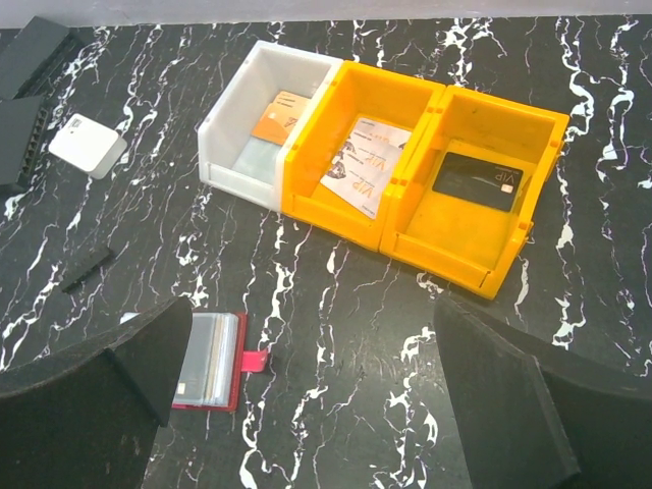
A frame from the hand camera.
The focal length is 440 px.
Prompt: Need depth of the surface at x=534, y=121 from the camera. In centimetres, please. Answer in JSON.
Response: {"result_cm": 43.0}

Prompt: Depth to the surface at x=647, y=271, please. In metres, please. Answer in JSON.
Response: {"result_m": 0.422}

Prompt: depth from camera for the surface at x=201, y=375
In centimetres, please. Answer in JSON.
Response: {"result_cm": 45.0}

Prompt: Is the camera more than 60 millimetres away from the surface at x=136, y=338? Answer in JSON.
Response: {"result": true}

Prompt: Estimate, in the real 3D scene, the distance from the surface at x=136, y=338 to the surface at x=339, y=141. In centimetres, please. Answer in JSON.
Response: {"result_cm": 45.9}

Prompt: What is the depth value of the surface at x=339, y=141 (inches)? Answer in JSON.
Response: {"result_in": 21.2}

